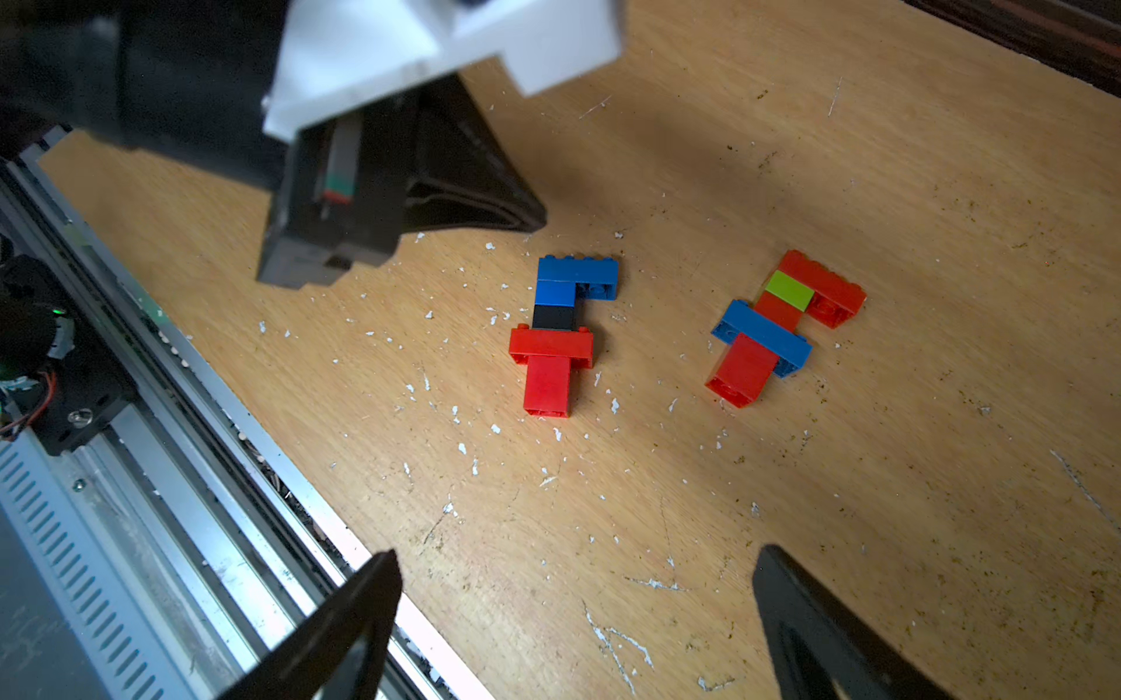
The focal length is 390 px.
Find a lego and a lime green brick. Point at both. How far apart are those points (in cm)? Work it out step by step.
Lego: at (838, 297), depth ≈ 29.1 cm
Lime green brick: at (784, 285), depth ≈ 29.6 cm
Gap across the image ≈ 3.9 cm
Depth gap = 29.6 - 29.1 = 0.5 cm
Straight-line distance = sqrt(gap across the image^2 + depth gap^2) = sqrt(3.9^2 + 0.5^2) = 3.9 cm
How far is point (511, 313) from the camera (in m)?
0.338
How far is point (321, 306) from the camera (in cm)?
35.2
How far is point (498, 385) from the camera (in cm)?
32.1
